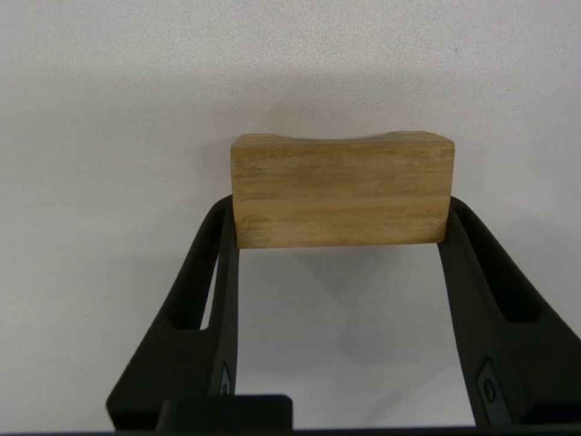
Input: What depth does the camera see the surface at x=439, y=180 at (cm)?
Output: About 10.8cm.
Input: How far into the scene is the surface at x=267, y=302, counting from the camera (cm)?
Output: About 14.3cm.
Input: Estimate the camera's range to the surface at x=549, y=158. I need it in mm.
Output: About 128mm.
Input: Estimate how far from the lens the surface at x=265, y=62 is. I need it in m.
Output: About 0.118m.
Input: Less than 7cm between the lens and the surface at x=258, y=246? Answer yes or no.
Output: No.
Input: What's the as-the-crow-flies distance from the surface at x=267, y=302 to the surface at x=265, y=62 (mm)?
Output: About 81mm.
